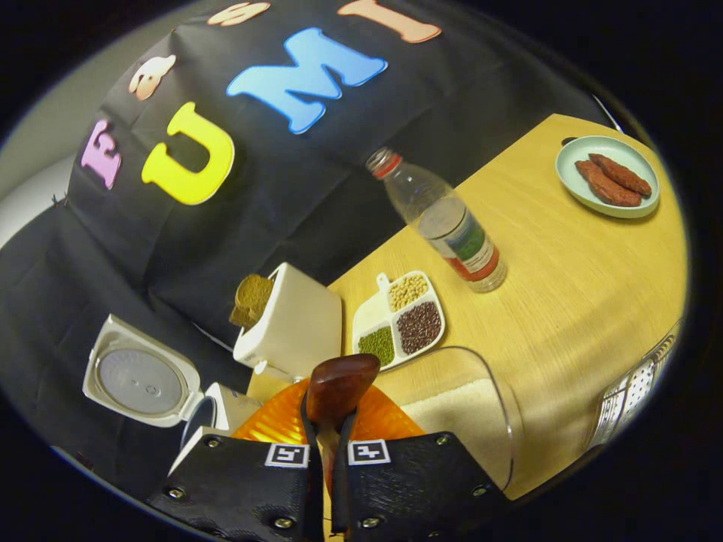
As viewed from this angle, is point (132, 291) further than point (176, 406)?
Yes

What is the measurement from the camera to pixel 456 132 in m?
0.464

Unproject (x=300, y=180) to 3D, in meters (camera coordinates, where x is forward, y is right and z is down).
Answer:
(0.560, -0.146, -0.261)

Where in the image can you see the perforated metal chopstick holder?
(633, 384)

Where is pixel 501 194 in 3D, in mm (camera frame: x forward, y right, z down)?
(350, 246, -147)

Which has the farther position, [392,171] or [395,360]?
[395,360]

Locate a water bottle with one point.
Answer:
(447,226)

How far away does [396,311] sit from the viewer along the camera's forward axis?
0.379 m

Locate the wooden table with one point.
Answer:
(565, 278)

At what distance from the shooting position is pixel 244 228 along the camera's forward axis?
0.630m

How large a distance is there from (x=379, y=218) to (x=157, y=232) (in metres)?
0.706

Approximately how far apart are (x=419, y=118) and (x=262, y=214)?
0.502m

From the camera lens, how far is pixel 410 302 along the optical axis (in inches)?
14.51

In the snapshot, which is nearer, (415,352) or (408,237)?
(415,352)

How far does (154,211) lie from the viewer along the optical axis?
54.0 cm

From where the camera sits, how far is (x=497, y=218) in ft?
1.092

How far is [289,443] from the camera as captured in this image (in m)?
0.068

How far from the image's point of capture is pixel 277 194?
0.581 m

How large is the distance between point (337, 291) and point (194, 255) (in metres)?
0.487

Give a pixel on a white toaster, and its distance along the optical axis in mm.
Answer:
[294,327], 368 mm

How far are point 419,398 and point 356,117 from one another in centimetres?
62.1

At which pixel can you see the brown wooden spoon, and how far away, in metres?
(339,384), 0.083 metres
